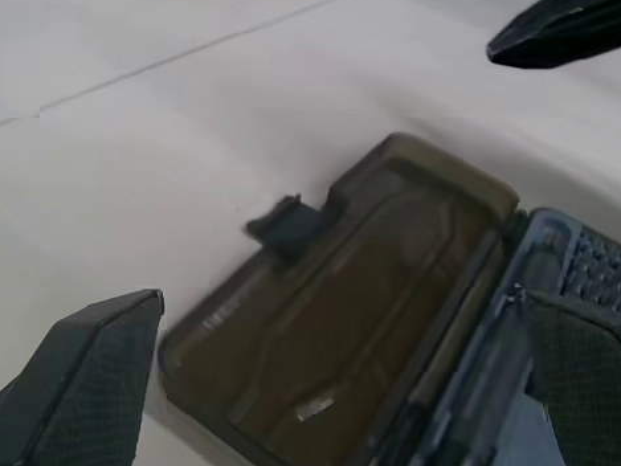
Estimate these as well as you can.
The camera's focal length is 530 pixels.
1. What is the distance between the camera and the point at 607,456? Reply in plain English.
Measured from the camera, the point at 607,456 is 7.4cm away.
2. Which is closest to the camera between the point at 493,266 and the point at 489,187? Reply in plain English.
Of the point at 489,187 and the point at 493,266, the one nearer the lens is the point at 493,266.
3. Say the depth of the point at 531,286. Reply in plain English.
The point at 531,286 lies at roughly 23.2cm from the camera.
